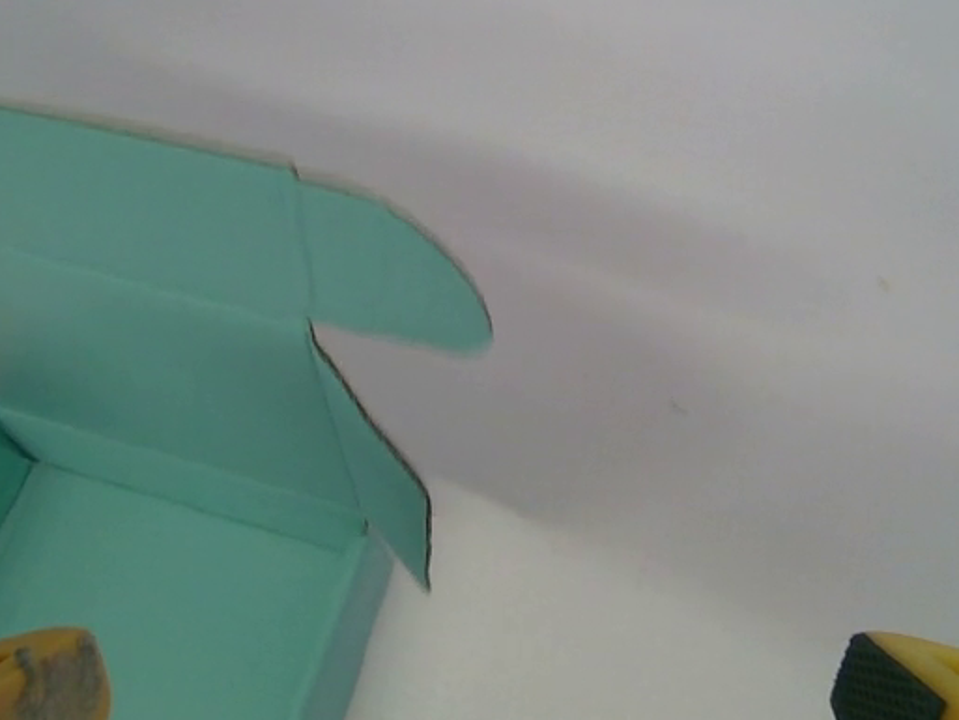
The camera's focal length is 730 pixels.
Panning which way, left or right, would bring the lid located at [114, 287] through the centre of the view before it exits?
left
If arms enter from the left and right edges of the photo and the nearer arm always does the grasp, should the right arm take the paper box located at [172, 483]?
no
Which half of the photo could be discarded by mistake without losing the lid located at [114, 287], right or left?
right
